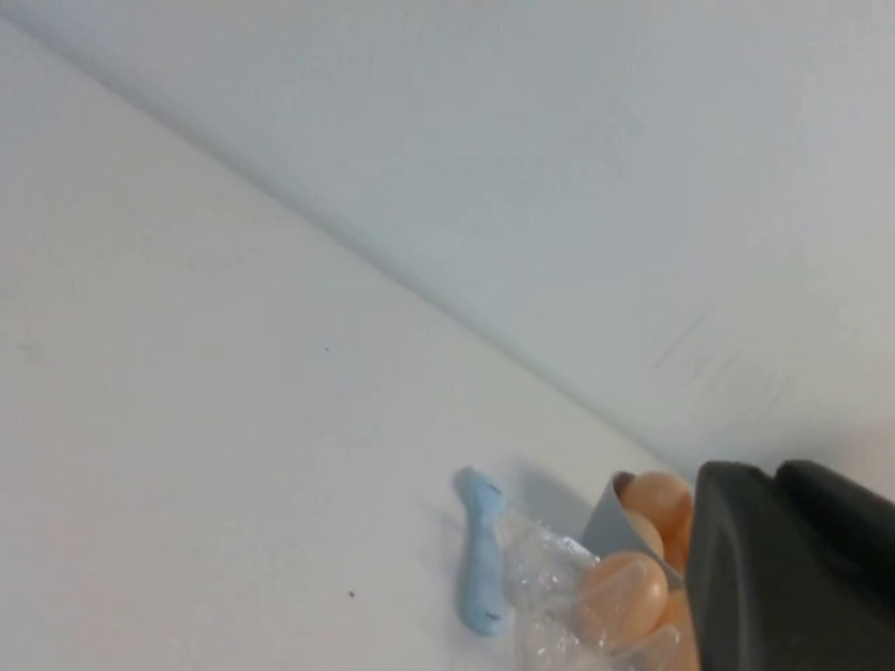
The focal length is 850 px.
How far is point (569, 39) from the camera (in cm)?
67.5
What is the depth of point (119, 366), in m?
0.41
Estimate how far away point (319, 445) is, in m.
0.47
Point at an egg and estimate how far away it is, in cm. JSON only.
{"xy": [623, 604], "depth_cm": 47.4}
